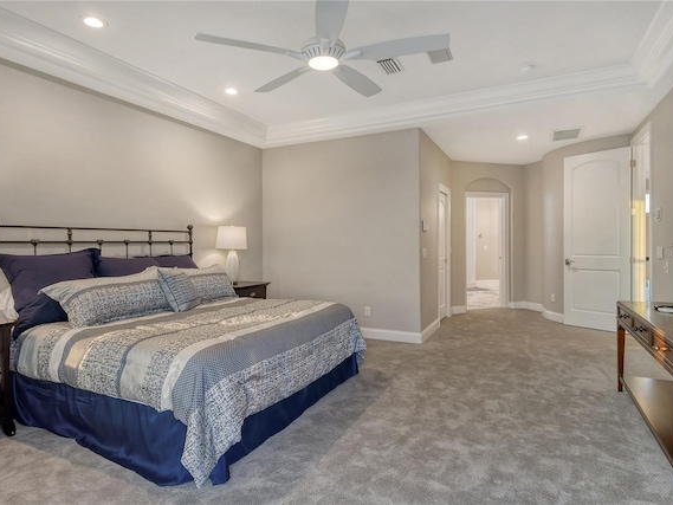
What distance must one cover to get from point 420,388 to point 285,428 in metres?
1.22

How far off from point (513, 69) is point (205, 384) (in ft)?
11.8

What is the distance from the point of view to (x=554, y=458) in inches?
86.7

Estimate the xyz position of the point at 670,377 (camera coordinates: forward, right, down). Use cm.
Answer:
(361, 300, 113)

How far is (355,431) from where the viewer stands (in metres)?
2.51

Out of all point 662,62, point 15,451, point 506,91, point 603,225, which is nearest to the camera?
point 15,451

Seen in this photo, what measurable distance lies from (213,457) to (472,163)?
621 cm

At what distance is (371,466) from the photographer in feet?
6.95

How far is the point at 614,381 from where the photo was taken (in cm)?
340

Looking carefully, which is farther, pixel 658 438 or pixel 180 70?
pixel 180 70

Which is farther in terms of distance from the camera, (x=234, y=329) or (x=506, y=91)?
(x=506, y=91)

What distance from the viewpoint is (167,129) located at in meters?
4.13

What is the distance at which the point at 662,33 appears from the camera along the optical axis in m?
2.86

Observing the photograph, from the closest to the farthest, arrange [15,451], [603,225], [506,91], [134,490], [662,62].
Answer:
[134,490], [15,451], [662,62], [506,91], [603,225]

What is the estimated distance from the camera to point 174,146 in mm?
4212

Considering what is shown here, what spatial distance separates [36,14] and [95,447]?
284 cm

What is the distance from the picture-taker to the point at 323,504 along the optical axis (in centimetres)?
181

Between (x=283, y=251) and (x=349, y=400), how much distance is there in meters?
2.87

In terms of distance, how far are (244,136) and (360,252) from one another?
2.08m

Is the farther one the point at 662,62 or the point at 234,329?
the point at 662,62

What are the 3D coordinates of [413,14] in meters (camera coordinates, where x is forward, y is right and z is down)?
(2.71, 0.52, -1.63)

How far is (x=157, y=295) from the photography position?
9.76ft

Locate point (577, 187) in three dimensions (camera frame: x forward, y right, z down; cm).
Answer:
(550, 332, -90)
